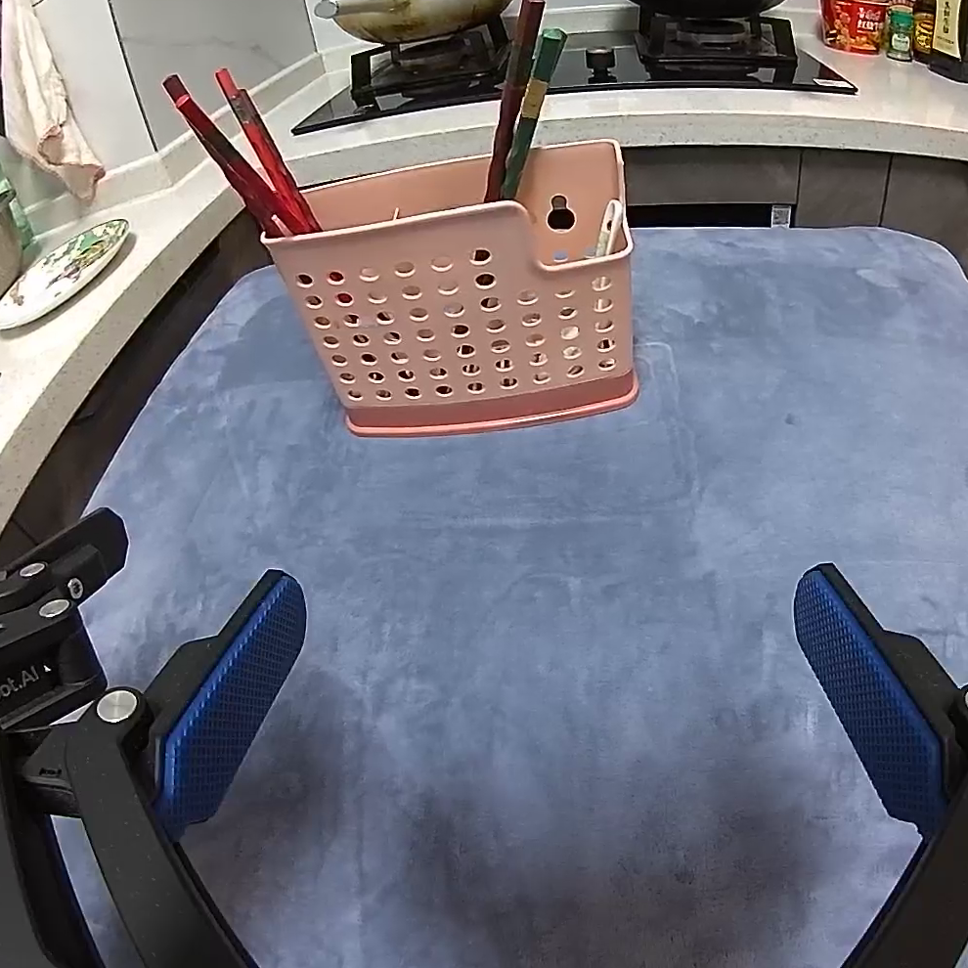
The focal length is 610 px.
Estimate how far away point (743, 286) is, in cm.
43.5
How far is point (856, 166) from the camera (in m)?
0.617
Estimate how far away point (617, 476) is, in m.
0.328
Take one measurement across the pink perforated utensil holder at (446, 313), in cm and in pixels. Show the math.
Physical size ≈ 15.9 cm
Edge pixels: (437, 163), (476, 431)
Size in the image = √((476 − 437)² + (431 − 163)²) = 271 px
